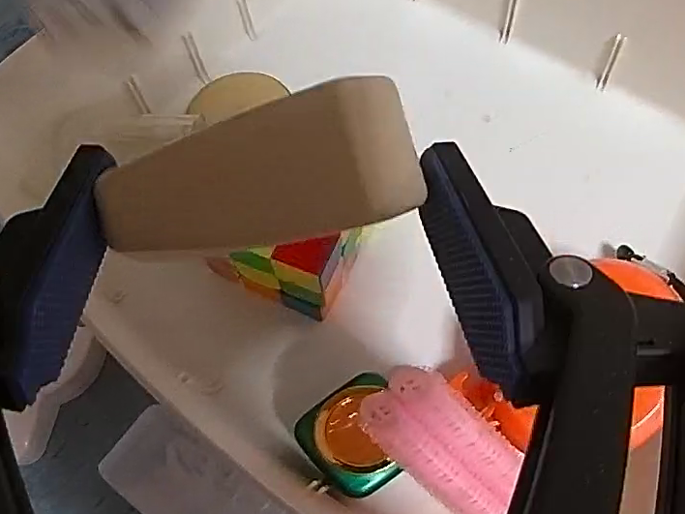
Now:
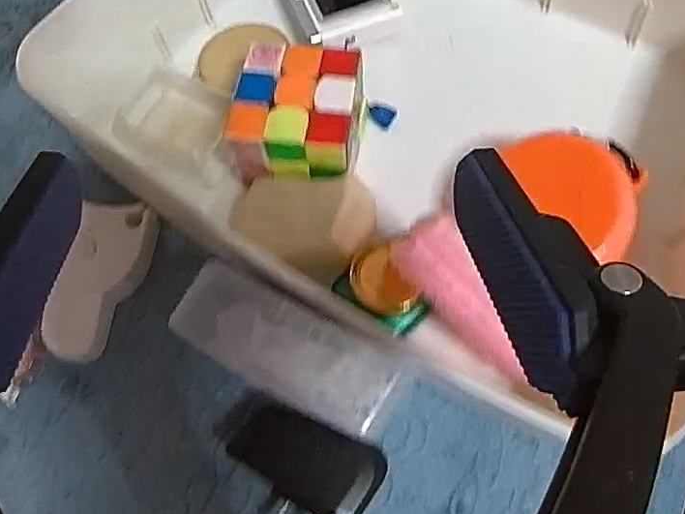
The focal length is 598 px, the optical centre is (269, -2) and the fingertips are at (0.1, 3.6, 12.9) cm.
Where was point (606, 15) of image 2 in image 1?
[671, 98]
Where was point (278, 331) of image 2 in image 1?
[217, 501]
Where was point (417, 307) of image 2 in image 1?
[390, 467]
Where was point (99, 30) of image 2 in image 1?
[61, 80]
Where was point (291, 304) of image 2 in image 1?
[237, 472]
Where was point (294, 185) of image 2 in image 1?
[262, 306]
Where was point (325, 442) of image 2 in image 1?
out of view
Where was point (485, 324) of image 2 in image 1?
[463, 495]
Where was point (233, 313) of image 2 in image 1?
[168, 471]
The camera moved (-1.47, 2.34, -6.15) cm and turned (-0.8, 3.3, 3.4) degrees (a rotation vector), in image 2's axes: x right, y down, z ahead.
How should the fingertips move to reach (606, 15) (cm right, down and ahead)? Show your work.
In image 1: (671, 98)
Lens distortion: too large to triangulate
Depth ≈ 31.0 cm
Right of the camera ≈ 19.7 cm
Down from the camera ≈ 1.0 cm
Offset = (right, down, depth) - fingertips = (19.7, 1.0, 31.0) - (0.1, 3.6, 12.9) = (19.6, -2.6, 18.1) cm
Would closing now pinch that exact spot? no
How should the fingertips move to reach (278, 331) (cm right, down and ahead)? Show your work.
In image 1: (217, 501)
Lens distortion: too large to triangulate
Depth ≈ 18.4 cm
Right of the camera ≈ 0.3 cm
Down from the camera ≈ 11.5 cm
Offset = (right, down, depth) - fingertips = (0.3, 11.5, 18.4) - (0.1, 3.6, 12.9) = (0.2, 7.9, 5.5) cm
Would closing now pinch that exact spot? no
